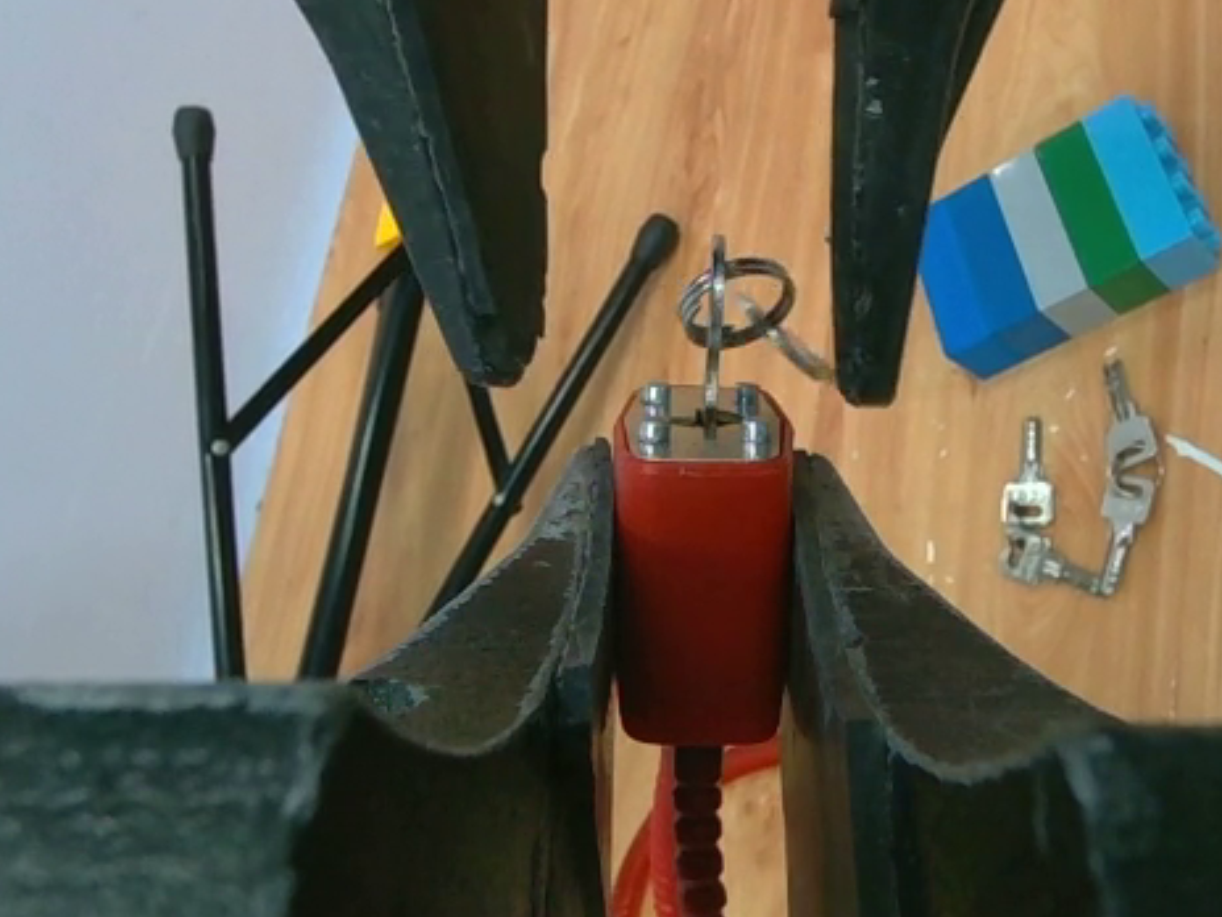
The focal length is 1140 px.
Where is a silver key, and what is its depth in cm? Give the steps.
Position in the image: (1025, 504)
Edge pixels: (1028, 420), (1028, 525)
Size in the image = 525 - 420 = 105 px
Actual size ≈ 3.9 cm
Distance = focal length · actual size / size in the image = 1140 · 3.9 / 105 = 42.3 cm
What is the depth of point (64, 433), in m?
0.673
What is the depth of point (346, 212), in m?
0.798
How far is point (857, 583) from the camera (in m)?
0.098
